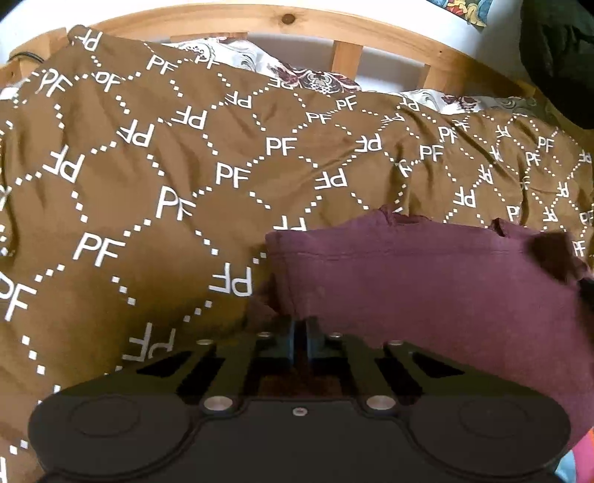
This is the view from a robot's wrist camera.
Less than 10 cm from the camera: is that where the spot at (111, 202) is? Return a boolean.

False

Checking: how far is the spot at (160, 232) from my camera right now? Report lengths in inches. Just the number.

7.1

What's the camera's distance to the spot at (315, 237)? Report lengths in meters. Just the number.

0.208

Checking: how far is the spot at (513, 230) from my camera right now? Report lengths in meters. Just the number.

0.272

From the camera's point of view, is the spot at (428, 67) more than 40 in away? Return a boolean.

False

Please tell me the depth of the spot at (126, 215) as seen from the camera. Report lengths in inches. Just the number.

6.6

